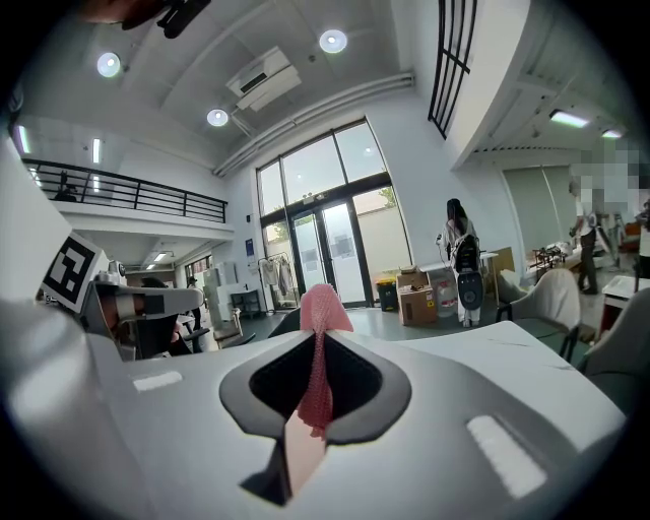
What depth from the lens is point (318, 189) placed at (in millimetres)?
3438

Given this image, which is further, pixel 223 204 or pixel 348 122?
pixel 223 204

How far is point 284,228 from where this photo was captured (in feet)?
12.461

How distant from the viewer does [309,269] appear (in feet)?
11.701

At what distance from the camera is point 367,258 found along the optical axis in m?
3.032

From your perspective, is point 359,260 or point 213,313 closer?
point 359,260

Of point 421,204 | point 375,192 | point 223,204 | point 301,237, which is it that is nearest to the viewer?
point 421,204

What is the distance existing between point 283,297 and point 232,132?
16.874 ft

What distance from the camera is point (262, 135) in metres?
3.207

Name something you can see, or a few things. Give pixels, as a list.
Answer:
- pink-red cloth [321,309]

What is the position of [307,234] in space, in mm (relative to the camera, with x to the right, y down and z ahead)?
(-341, -520, 3578)

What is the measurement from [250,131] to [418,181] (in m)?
4.343

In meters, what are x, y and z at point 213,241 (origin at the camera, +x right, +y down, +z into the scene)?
(-3.392, -0.474, 4.270)

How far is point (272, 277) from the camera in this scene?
3539mm

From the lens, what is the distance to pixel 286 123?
9.958 ft

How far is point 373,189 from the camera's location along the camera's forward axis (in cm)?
293.2

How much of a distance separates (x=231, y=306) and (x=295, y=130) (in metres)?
5.000

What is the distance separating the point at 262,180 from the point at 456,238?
4.743 m
